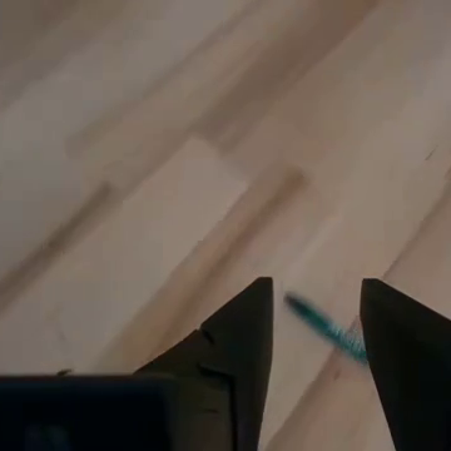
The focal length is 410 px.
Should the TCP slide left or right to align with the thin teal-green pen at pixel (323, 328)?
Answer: right
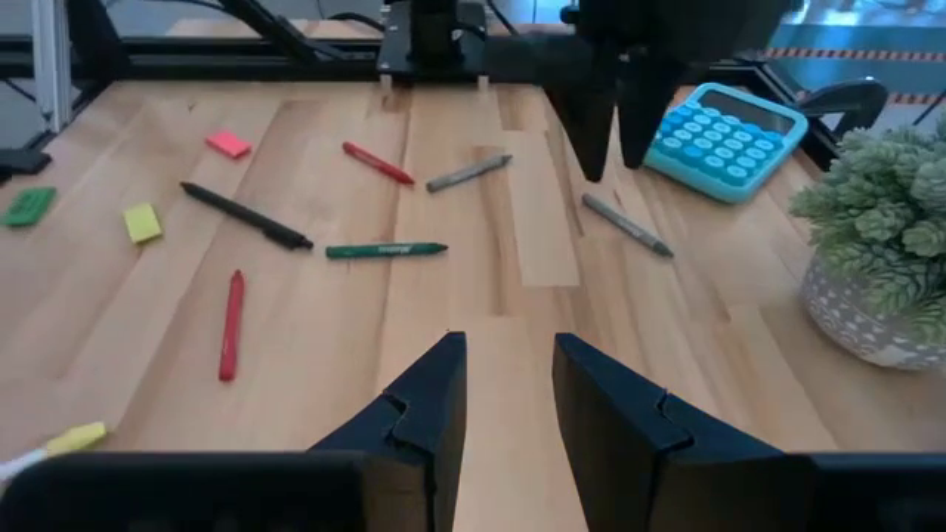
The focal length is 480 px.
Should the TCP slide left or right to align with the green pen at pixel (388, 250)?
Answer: left
